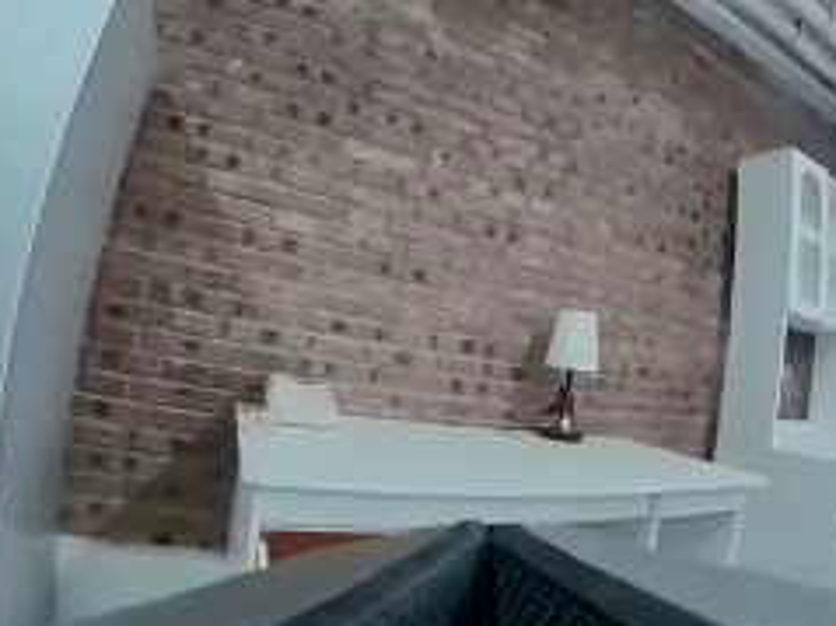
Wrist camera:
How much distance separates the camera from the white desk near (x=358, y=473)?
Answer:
80.3 cm
